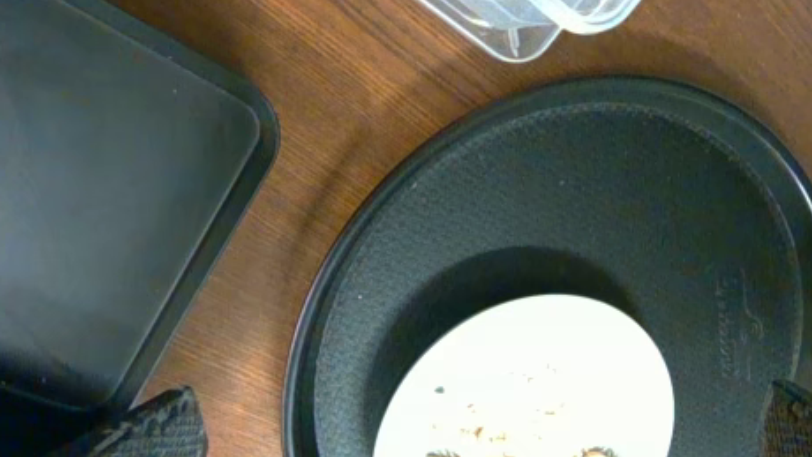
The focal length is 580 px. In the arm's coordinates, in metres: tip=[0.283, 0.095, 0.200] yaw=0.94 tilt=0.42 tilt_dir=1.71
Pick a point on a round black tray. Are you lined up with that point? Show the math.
Round black tray: at (613, 193)
Spot straight below the gripper: (360, 214)
Offset right in the image ≈ 0.147 m
Offset up in the image ≈ 0.006 m
Image right, in the arm's axes = (cos(yaw), sin(yaw)) = (cos(0.94), sin(0.94)) = (0.590, 0.808)
Image up, in the arm's axes = (-sin(yaw), cos(yaw)) = (-0.808, 0.590)
Move = offset right · image right + offset up · image up = 0.147 · (0.590, 0.808) + 0.006 · (-0.808, 0.590) = (0.082, 0.122) m
Goal = tip + move = (0.283, 0.095) + (0.082, 0.122) = (0.365, 0.217) m
Distance to move = √(0.082² + 0.122²) = 0.147 m
Lined up (within 0.02 m)? 0.147 ≥ 0.02, so no
